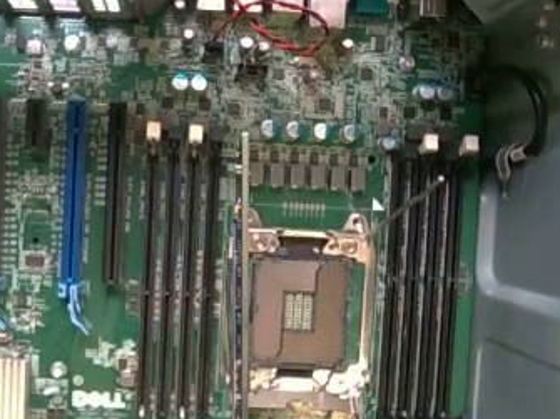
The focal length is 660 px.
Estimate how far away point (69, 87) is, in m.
0.331
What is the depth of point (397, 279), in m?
0.336
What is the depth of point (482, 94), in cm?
33.6
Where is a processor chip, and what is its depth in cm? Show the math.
Position in the image: (298, 294)
Edges: (300, 259), (300, 373)
Size in the image = 373 − 259 = 114 px
Actual size ≈ 5.8 cm
Distance from the camera = focal length × actual size ÷ size in the image = 660 × 5.8 ÷ 114 = 33.6 cm
